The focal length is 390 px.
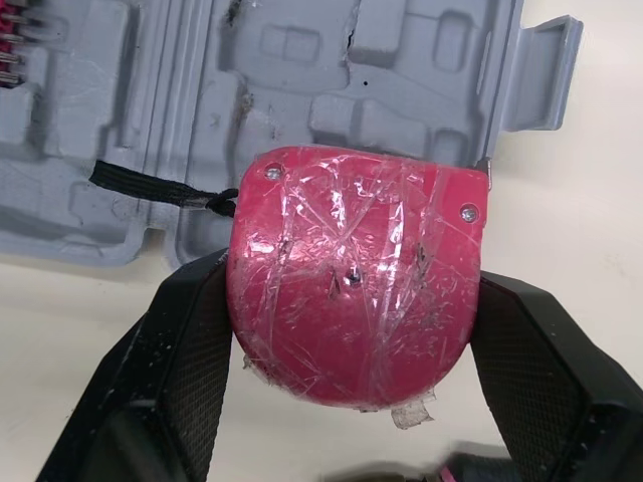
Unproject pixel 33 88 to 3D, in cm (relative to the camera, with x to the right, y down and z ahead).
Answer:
(-11.2, -6.0, 15.0)

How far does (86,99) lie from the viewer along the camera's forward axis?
0.147m

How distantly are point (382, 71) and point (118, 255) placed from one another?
0.125 meters

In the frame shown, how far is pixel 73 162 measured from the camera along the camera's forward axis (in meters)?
0.152

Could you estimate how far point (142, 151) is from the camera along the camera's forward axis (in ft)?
0.483

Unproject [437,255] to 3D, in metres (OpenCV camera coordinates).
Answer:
(0.025, 0.002, 0.086)

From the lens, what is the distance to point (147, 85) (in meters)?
0.145

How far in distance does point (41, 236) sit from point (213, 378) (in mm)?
113

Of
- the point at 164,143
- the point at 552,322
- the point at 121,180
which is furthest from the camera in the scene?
the point at 164,143

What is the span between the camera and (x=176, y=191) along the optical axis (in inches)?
4.48

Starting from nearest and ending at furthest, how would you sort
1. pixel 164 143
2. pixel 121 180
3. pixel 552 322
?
pixel 552 322 < pixel 121 180 < pixel 164 143

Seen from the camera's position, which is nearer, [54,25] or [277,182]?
[277,182]

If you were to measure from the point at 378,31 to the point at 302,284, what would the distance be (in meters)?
0.117

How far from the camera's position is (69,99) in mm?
147

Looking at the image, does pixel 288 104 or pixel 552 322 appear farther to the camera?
pixel 288 104

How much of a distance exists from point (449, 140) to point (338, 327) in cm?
10.8

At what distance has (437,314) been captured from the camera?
0.086 m

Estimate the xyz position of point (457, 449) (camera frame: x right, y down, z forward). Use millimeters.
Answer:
(61, 94, 179)

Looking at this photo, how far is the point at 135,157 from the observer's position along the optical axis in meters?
0.151

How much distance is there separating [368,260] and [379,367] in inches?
0.93

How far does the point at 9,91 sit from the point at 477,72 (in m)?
0.182

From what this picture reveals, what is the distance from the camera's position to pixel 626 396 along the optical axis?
5.8 centimetres

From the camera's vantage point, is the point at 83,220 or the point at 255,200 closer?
the point at 255,200
